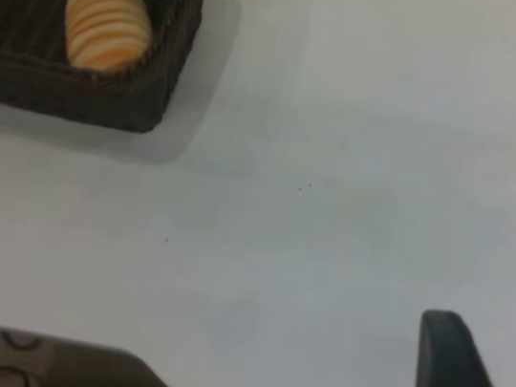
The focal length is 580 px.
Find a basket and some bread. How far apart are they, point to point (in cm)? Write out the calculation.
Basket: at (124, 94), depth: about 40.2 cm
Bread: at (107, 22), depth: about 44.1 cm
Difference in the image plane: about 6.6 cm
Depth difference = 44.1 - 40.2 = 3.9 cm
Total distance = sqrt(difference in the image plane^2 + depth difference^2) = sqrt(6.6^2 + 3.9^2) = 7.7 cm
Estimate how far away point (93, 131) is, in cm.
49.0
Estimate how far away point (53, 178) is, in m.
0.471
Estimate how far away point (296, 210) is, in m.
0.464
